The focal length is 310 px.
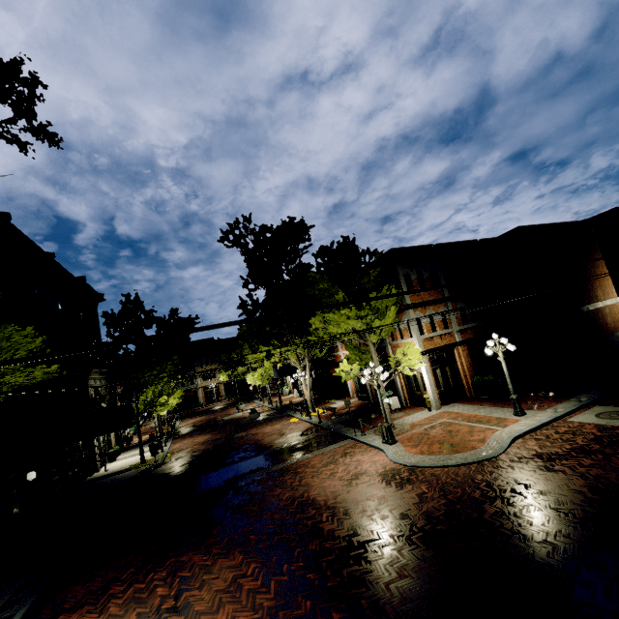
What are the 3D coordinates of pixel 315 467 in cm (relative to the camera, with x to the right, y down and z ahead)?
(27, 687, 1344)

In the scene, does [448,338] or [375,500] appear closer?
[375,500]

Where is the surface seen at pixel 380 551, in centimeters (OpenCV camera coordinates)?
(167, 569, 727)

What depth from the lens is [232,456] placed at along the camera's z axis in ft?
60.5

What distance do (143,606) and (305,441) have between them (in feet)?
37.0

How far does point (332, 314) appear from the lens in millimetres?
15164

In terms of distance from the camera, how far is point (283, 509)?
1039 cm

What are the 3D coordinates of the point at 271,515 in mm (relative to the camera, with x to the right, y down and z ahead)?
(-1250, 6755, 10125)

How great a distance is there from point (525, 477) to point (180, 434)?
1172 inches

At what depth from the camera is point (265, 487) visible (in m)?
12.5

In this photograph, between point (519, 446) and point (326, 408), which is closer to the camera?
point (519, 446)

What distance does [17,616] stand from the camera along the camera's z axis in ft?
25.3

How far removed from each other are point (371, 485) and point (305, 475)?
3.30m

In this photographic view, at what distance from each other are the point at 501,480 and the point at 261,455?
12.0 meters

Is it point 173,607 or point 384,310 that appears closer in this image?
point 173,607

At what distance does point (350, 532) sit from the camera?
8281 mm

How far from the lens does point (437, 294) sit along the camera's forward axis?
19.5 meters

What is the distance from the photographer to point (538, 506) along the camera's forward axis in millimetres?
7578

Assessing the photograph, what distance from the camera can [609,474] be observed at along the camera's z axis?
8.15 metres

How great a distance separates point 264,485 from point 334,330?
7761 millimetres

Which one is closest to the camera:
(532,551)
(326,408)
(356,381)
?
(532,551)

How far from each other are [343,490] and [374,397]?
13.8 m

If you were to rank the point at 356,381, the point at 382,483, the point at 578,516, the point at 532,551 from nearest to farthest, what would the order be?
the point at 532,551 < the point at 578,516 < the point at 382,483 < the point at 356,381
